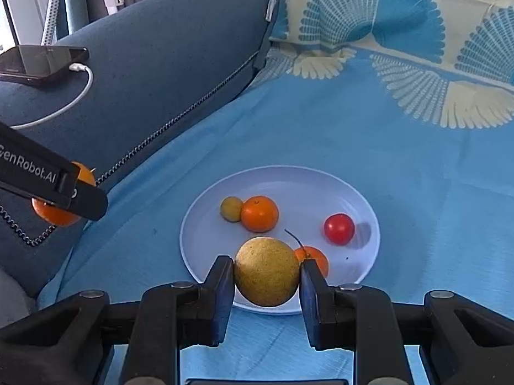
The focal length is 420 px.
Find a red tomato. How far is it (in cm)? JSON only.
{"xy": [338, 225], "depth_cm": 40.3}
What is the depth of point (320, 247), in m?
0.405
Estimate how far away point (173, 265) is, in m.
0.402
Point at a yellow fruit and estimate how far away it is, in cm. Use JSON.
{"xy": [267, 268], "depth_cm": 13.2}
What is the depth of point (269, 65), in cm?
72.9
